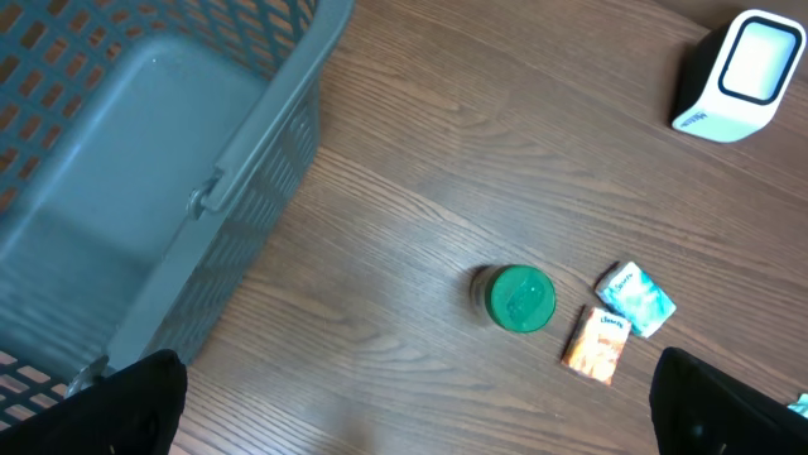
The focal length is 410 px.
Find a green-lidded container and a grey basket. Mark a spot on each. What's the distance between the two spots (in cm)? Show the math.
Green-lidded container: at (511, 288), depth: about 39.5 cm
Grey basket: at (160, 120), depth: about 46.6 cm
Difference in the image plane: about 42.3 cm
Depth difference = 46.6 - 39.5 = 7.1 cm
Distance = sqrt(difference in the image plane^2 + depth difference^2) = sqrt(42.3^2 + 7.1^2) = 42.9 cm
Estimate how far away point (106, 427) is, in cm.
7.1
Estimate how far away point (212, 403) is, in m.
0.44
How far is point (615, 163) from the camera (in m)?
0.51
